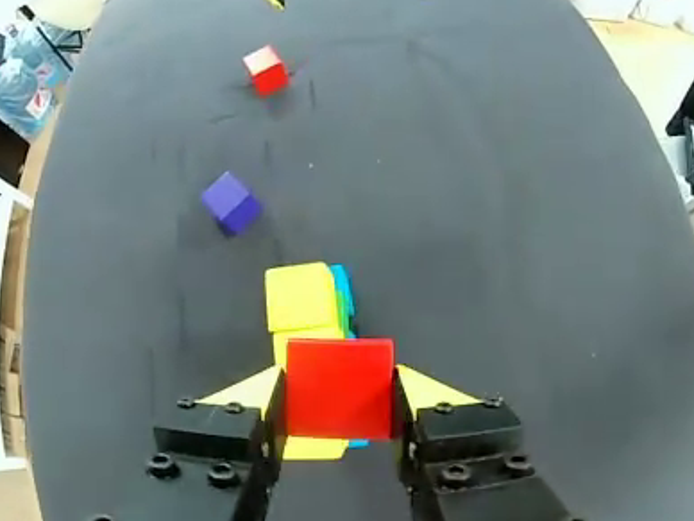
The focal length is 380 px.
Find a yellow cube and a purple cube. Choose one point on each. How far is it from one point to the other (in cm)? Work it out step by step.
Yellow cube: pixel (297, 290), depth ≈ 17.7 cm
Purple cube: pixel (226, 197), depth ≈ 26.9 cm
Offset in the image plane ≈ 8.2 cm
Depth offset = 26.9 - 17.7 = 9.2 cm
Straight-line distance = √(offset in the image plane² + depth offset²) = √(8.2² + 9.2²) = 12.3 cm
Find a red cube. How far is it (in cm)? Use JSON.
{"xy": [338, 380], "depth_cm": 10.2}
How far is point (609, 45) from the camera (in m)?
1.23
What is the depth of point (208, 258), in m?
0.29
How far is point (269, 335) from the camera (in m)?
0.26
